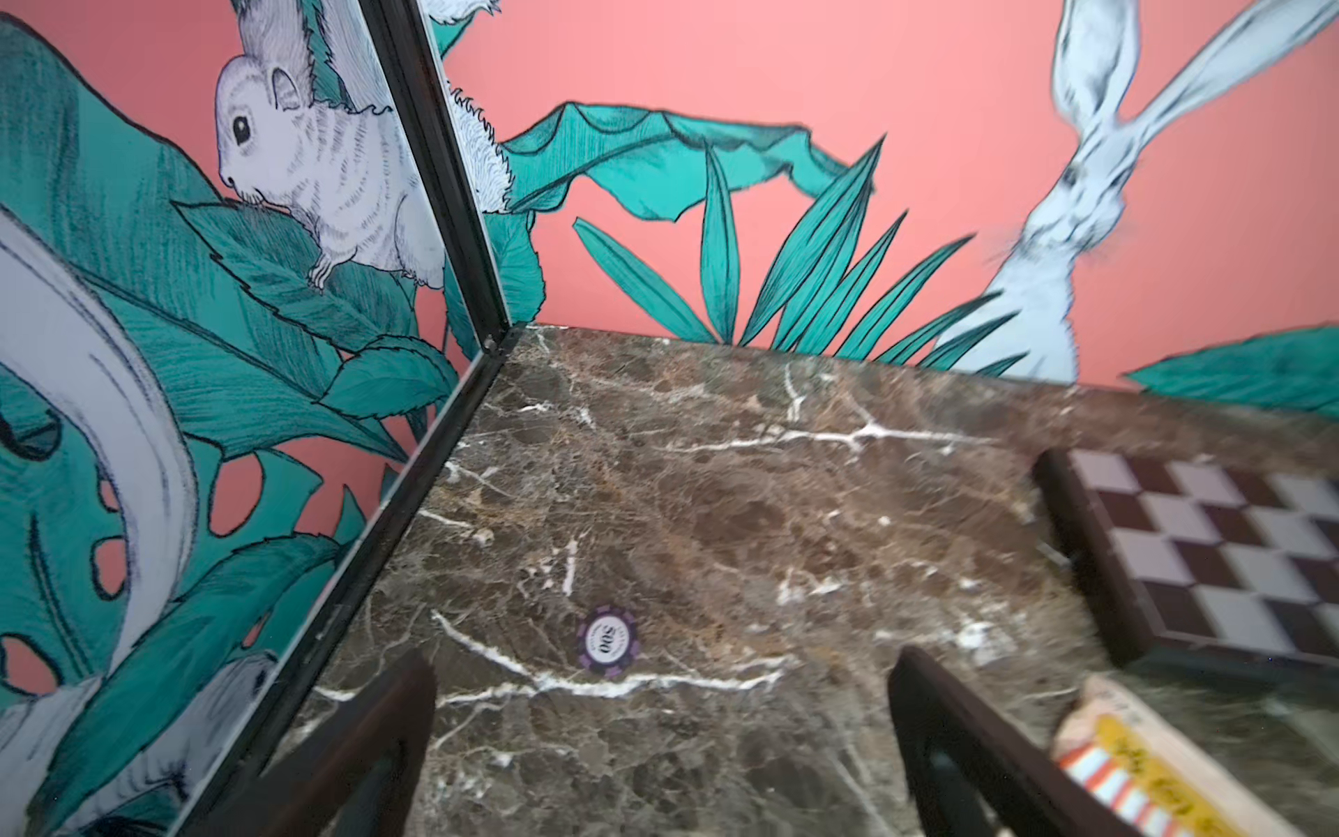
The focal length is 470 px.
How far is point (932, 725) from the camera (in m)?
0.081
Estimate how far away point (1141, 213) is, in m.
0.375
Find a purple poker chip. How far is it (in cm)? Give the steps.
Location: (607, 635)
Endpoints: (578, 642), (637, 639)
Apparent size = √((637 - 578)² + (642 - 639)²) = 59 px
True size ≈ 3.8 cm
Depth = focal length × true size / apparent size = 470 × 3.8 / 59 = 30.3 cm
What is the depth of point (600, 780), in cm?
25.1
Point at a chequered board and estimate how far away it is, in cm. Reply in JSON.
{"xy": [1188, 556], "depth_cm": 29.6}
